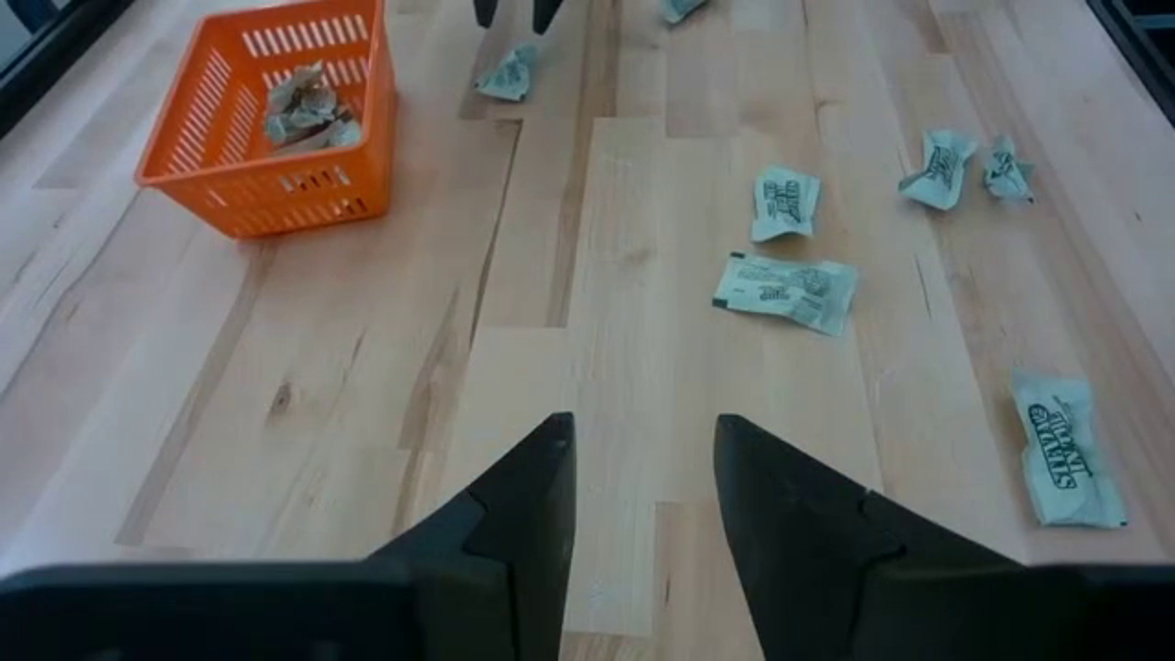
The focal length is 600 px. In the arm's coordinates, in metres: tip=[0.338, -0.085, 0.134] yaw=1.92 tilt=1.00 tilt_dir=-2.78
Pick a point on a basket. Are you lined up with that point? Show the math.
Basket: pixel (259, 193)
Spot straight below the gripper: (630, 608)
Offset right in the image ~ -0.178 m
Offset up in the image ~ 0.183 m
Image right, in the arm's axes = (cos(yaw), sin(yaw)) = (cos(1.92), sin(1.92)) = (-0.342, 0.940)
Image up, in the arm's axes = (-sin(yaw), cos(yaw)) = (-0.940, -0.342)
Move = offset right * image right + offset up * image up = -0.178 * (-0.342, 0.940) + 0.183 * (-0.940, -0.342) = (-0.111, -0.230) m
New position = tip + move = (0.338, -0.085) + (-0.111, -0.230) = (0.227, -0.315) m
Length of the move = sqrt((-0.111)**2 + (-0.230)**2) = 0.255 m
Lined up (within 0.02 m)? 0.255 >= 0.02, so no
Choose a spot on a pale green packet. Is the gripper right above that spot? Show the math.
Pale green packet: pixel (1067, 470)
Spot straight below the gripper: (630, 608)
Offset right in the image ~ 0.163 m
Offset up in the image ~ 0.042 m
Image right, in the arm's axes = (cos(yaw), sin(yaw)) = (cos(1.92), sin(1.92)) = (-0.342, 0.940)
Image up, in the arm's axes = (-sin(yaw), cos(yaw)) = (-0.940, -0.342)
Move = offset right * image right + offset up * image up = 0.163 * (-0.342, 0.940) + 0.042 * (-0.940, -0.342) = (-0.095, 0.139) m
New position = tip + move = (0.338, -0.085) + (-0.095, 0.139) = (0.243, 0.054) m
Length of the move = sqrt((-0.095)**2 + 0.139**2) = 0.168 m
Lined up (within 0.02 m)? 0.168 >= 0.02, so no
